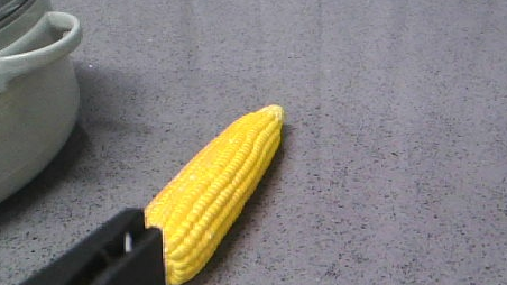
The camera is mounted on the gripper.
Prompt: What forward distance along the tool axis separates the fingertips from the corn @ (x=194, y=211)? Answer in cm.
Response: Looks like 20.0 centimeters.

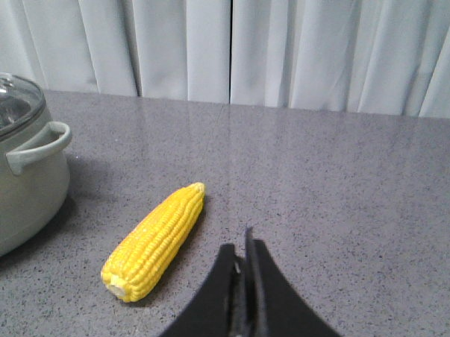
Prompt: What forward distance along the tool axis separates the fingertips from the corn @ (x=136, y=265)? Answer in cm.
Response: Looks like 18.5 centimeters.

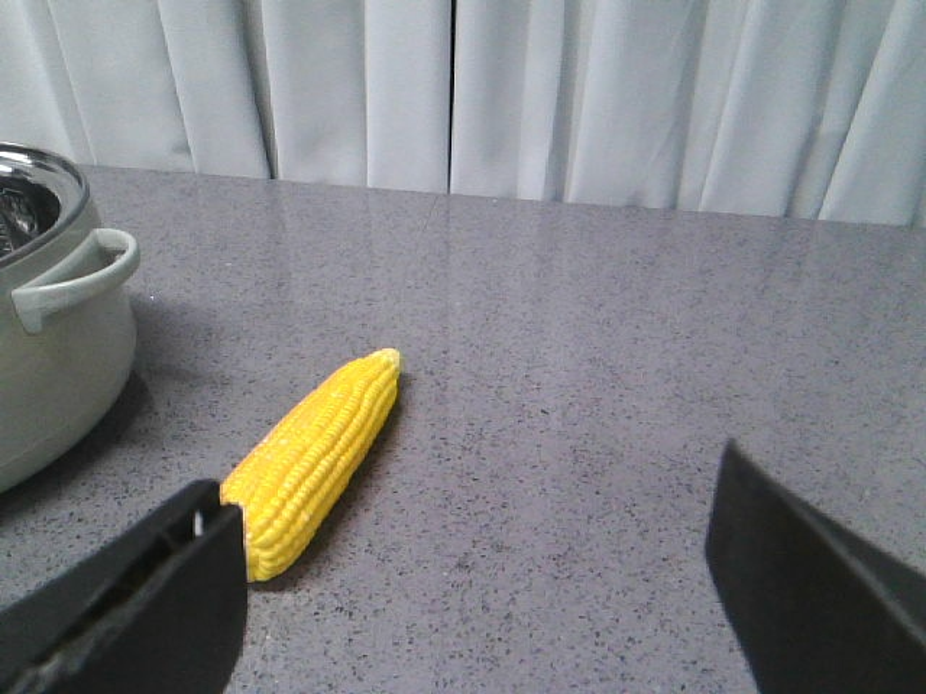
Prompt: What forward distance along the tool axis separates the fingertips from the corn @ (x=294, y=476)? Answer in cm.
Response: Looks like 20.4 centimeters.

